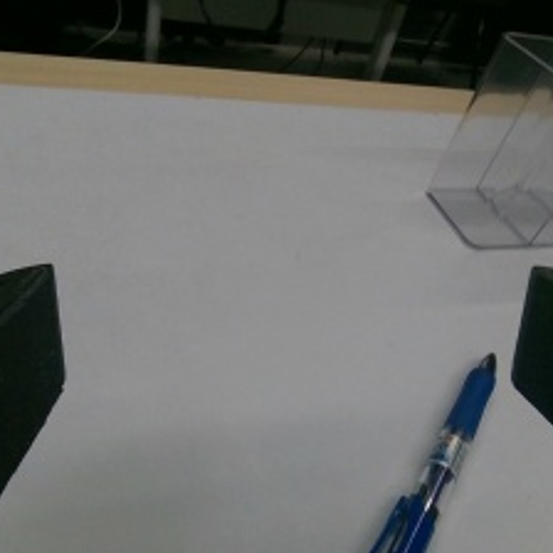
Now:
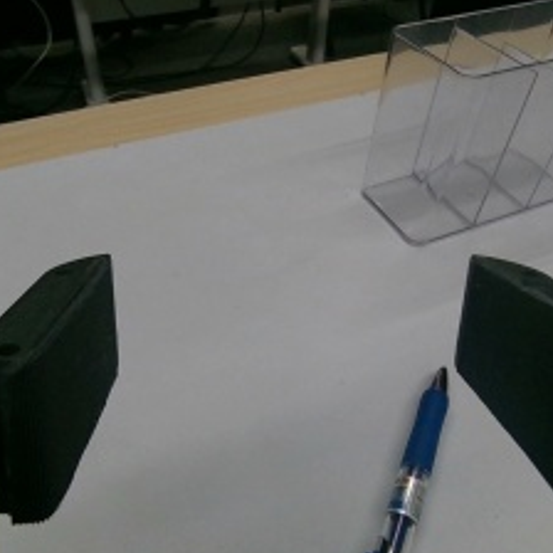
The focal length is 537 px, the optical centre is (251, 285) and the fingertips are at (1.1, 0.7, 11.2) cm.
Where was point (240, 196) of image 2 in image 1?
[310, 167]
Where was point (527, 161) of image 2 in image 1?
out of view
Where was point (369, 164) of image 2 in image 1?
[438, 171]
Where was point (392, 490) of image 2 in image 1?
[433, 445]
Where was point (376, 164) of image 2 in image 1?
[443, 173]
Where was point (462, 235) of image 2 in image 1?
[519, 251]
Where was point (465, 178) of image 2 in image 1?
[526, 205]
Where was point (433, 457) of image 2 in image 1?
[476, 426]
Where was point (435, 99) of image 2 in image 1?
[511, 131]
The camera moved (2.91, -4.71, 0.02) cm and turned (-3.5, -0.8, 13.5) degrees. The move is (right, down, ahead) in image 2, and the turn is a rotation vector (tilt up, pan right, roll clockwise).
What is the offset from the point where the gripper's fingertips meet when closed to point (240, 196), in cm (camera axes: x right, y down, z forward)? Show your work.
Same point in image 1: (310, 167)
Lens distortion: small
With the camera's turn undone = (310, 167) rotated by (3.5, 0.8, -13.5) degrees = (285, 121)
Parallax in y = 121 - 196 = -75 px
Pixels from centre = 121 - 285 = -164 px
Depth = (focal length * move down - pixels from centre * move ahead) / parallax = (537 * (-4.71) - (-164) * 0.02) / (-75) = (-2529.27 - (-3.28)) / (-75) = -2525.99 / (-75) = 33.7 cm
Right of the camera = (x - centre x) * depth / focal length = (240 - 251) * 33.7 / 537 = -0.7 cm
Down from the camera = (y - centre y) * depth / focal length = (196 - 285) * 33.7 / 537 = -5.6 cm
Offset = (right, down, depth) - fingertips = (-0.7, -5.6, 33.7) - (1.1, 0.7, 11.2) = (-1.8, -6.3, 22.5) cm
Between the fingers? no
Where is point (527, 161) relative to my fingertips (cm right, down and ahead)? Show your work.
Same point in image 1: out of view, so can't triangulate
Depth by eye: about 29.1 cm
Right of the camera: about 15.1 cm
Down from the camera: about -6.8 cm
Offset = (right, down, depth) - fingertips = (15.1, -6.8, 29.1) - (1.1, 0.7, 11.2) = (14.0, -7.5, 17.9) cm
Between the fingers? no
